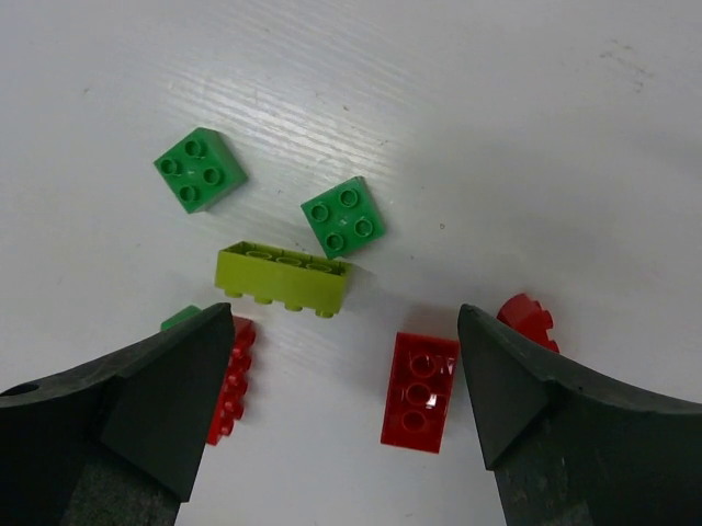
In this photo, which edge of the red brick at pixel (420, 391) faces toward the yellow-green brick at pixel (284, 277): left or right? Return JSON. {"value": "left"}
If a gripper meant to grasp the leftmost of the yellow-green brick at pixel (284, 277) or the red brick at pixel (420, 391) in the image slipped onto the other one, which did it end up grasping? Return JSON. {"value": "the red brick"}
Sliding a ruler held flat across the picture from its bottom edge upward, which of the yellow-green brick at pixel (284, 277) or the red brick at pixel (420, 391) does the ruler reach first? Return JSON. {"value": "the red brick"}
